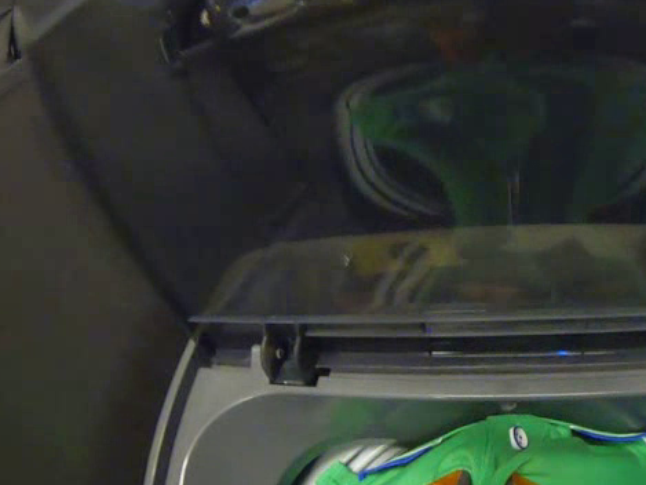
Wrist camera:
Question: How far from the camera would you say pixel x=404, y=29 is? Tell me briefly.
Answer: Pixel x=404, y=29 appears at a camera distance of 117 millimetres.

Question: Please report the distance between the lens and pixel x=357, y=21. Tell me briefly.
Answer: The distance between the lens and pixel x=357, y=21 is 120 millimetres.

Question: Estimate the distance between the camera and the washing machine lid near x=539, y=102. Use a full sentence.
Answer: The estimated depth of the washing machine lid near x=539, y=102 from the camera is 117 millimetres.

